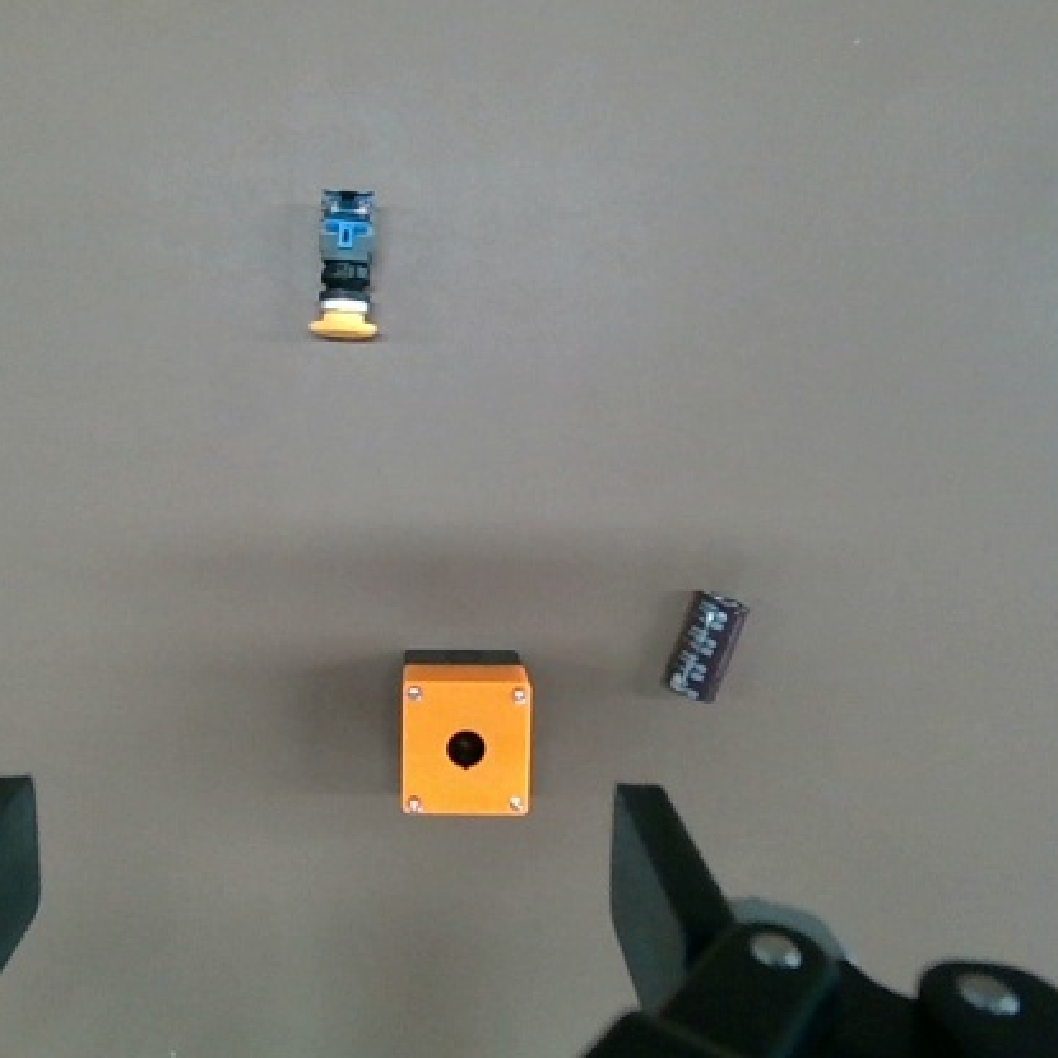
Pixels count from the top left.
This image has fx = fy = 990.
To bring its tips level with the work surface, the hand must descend 44.1 centimeters.
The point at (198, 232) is 0.0 centimeters above the work surface.
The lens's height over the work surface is 59.8 centimeters.
